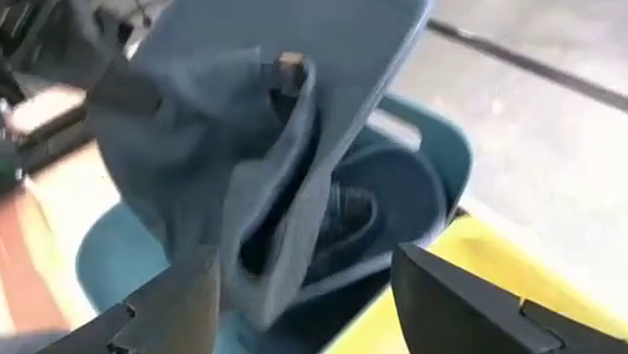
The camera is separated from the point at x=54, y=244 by 48.1 cm.
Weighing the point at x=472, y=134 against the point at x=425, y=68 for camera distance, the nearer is the point at x=472, y=134.
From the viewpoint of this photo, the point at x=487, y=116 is 176.5 cm away.
